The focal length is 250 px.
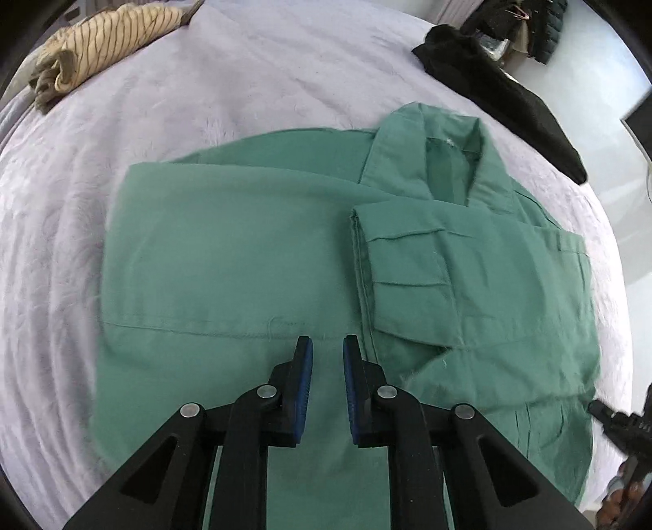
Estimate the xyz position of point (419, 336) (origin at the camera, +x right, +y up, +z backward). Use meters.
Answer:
(0.071, -0.046, -0.178)

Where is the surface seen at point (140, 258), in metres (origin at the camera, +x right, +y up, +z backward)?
(-0.152, 0.015, -0.166)

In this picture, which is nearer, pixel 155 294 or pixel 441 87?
pixel 155 294

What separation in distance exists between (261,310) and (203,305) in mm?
44

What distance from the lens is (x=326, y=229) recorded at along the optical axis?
0.207 meters

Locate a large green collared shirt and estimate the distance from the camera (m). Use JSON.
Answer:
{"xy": [244, 261], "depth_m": 0.185}

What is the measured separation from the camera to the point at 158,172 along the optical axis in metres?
0.191

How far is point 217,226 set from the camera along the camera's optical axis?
0.619ft

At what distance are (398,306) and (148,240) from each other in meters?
0.211

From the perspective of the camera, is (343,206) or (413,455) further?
(343,206)

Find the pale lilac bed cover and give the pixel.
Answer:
(252, 89)

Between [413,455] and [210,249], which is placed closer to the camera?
[413,455]

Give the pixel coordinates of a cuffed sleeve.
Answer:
(407, 277)

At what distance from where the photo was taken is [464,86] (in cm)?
33.9

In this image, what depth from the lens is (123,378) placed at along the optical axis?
130 millimetres

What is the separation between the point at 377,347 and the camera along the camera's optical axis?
0.175 metres

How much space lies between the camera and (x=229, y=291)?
6.89 inches

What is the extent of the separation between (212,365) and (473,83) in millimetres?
603

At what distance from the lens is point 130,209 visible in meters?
0.175

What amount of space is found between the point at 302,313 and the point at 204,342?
0.075m

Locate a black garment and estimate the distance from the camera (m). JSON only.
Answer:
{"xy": [501, 93], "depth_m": 0.312}

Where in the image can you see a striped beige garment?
[105, 45]
